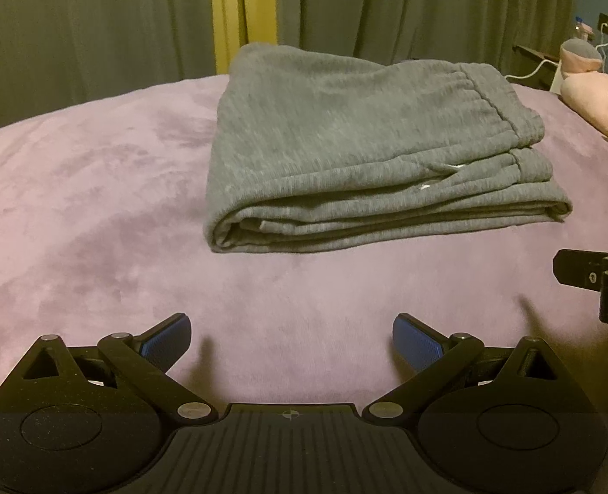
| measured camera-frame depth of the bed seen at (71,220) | 9.7 in. |
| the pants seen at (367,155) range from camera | 8.6 in. |
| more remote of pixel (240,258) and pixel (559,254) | Pixel (240,258). |
